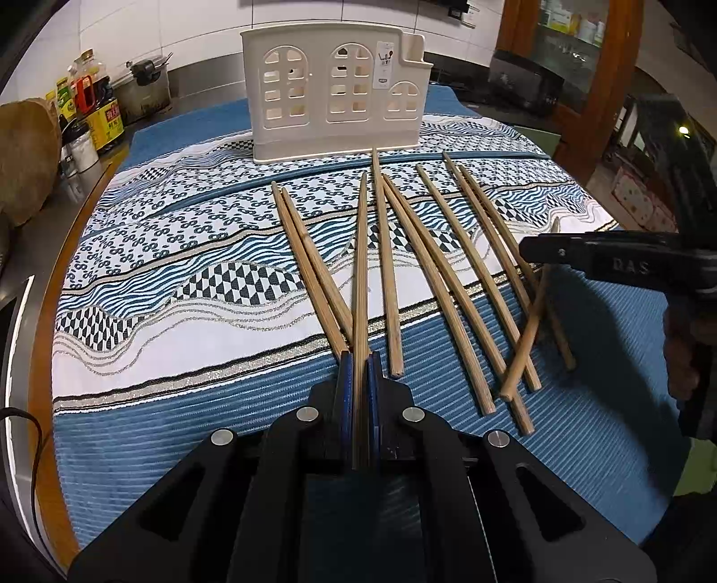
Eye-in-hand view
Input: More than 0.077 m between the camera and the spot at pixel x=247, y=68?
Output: yes
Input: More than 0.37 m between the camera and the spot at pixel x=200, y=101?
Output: yes
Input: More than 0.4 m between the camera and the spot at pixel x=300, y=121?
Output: no
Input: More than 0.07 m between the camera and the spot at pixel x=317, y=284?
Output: yes
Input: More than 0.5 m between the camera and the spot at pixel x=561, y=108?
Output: yes
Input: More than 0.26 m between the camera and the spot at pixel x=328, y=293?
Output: no
